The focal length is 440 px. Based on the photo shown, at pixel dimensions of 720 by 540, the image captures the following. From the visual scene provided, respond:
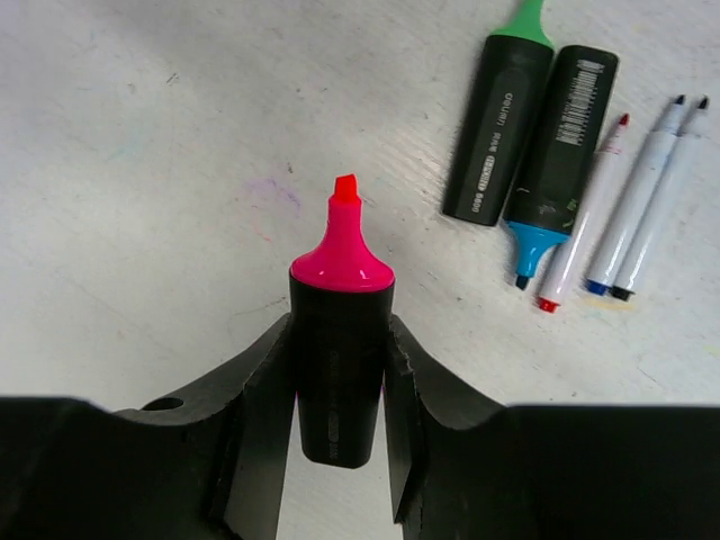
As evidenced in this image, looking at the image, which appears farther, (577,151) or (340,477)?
(340,477)

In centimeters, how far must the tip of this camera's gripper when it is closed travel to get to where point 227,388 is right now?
6.8

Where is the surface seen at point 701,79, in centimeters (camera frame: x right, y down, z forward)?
(14.1, -8.2, 18.1)

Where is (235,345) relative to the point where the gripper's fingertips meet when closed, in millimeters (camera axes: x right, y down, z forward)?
(-54, 17, 65)

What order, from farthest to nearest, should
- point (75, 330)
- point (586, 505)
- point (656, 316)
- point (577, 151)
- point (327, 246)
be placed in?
point (75, 330)
point (656, 316)
point (577, 151)
point (327, 246)
point (586, 505)

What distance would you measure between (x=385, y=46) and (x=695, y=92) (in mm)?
131

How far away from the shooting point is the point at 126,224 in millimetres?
210

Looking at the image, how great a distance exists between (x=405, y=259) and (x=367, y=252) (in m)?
0.08

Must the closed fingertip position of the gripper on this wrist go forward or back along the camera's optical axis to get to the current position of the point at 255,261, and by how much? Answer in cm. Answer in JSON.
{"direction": "forward", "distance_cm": 5.8}

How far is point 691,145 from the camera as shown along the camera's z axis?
0.582ft

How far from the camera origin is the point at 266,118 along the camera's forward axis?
19.7 centimetres

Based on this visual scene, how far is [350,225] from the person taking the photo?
0.386 feet

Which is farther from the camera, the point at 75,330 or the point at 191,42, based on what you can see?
the point at 75,330

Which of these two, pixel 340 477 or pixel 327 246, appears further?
pixel 340 477

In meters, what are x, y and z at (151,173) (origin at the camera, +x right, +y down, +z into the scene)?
(-0.098, -0.048, 0.205)

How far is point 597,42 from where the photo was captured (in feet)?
0.60

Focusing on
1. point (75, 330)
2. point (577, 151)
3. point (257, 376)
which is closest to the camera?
point (257, 376)

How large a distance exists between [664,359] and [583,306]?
0.04 m

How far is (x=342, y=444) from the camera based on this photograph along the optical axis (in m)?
0.14

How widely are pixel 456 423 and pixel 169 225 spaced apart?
7.33 inches

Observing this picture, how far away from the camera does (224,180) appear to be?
20.3cm

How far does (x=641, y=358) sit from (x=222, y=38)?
238 mm

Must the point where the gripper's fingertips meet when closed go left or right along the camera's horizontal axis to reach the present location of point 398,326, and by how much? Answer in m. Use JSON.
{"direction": "right", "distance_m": 0.018}

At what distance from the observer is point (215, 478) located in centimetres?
6.5

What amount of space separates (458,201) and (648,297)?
0.10 metres

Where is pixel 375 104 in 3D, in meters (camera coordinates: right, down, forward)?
(0.006, -0.076, 0.192)

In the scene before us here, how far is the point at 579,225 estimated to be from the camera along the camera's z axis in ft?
0.62
